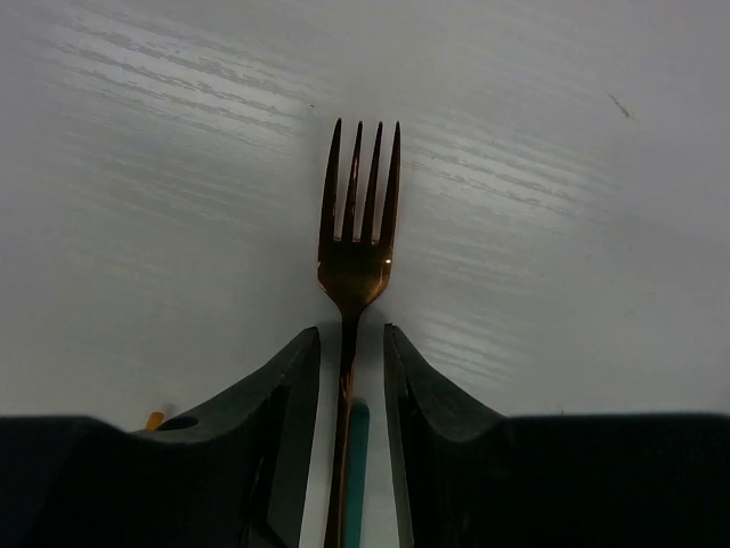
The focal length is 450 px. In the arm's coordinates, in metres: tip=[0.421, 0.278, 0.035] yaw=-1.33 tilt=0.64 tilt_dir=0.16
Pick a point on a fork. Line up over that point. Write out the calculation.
Fork: at (354, 267)
Spot straight below the gripper: (351, 335)
Offset right in the picture ≈ 0.001 m
Offset up in the picture ≈ 0.024 m
Picture right, in the arm's axes = (cos(yaw), sin(yaw)) = (cos(-1.33), sin(-1.33)) = (0.238, -0.971)
Picture up, in the arm's axes = (-sin(yaw), cos(yaw)) = (0.971, 0.238)
Move = offset right × picture right + offset up × picture up = 0.001 × (0.238, -0.971) + 0.024 × (0.971, 0.238) = (0.024, 0.005) m
Goal = tip + move = (0.421, 0.278) + (0.024, 0.005) = (0.445, 0.283) m
Length of the move = √(0.024² + 0.005²) = 0.025 m
Lined up already (within 0.02 m)? 0.025 ≥ 0.02, so no
